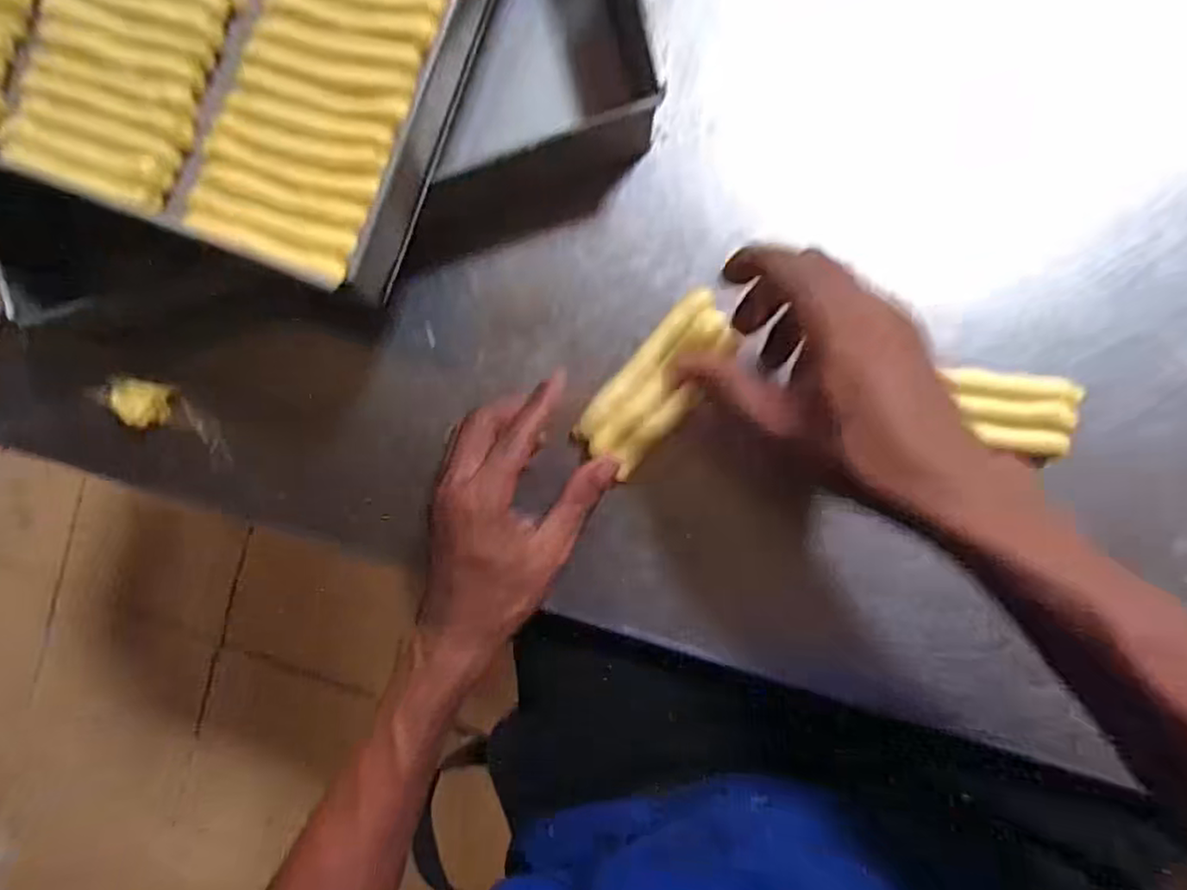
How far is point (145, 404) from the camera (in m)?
0.444
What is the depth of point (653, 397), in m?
0.388
